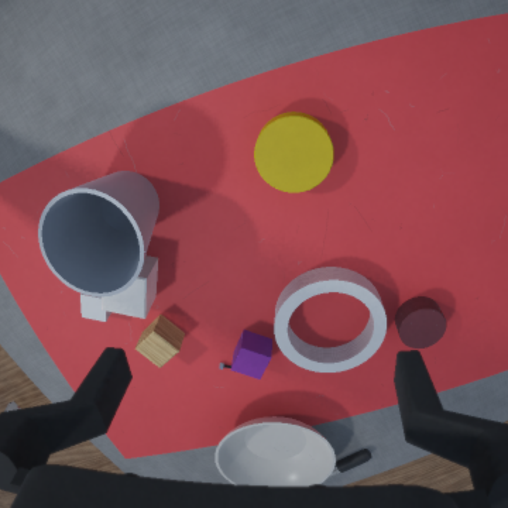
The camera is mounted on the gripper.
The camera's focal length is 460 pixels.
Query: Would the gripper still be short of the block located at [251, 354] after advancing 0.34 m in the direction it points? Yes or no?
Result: No
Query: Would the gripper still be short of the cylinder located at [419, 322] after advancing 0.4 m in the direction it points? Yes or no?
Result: No
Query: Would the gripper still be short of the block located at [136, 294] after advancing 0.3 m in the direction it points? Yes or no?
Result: No
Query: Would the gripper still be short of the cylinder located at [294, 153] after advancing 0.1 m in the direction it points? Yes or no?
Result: Yes
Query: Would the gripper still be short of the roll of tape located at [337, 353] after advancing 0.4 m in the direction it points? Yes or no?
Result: No
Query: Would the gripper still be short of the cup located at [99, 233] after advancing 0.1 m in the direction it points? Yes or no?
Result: Yes
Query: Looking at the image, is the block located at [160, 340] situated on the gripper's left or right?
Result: Left
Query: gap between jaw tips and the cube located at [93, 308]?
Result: Roughly 0.310 m
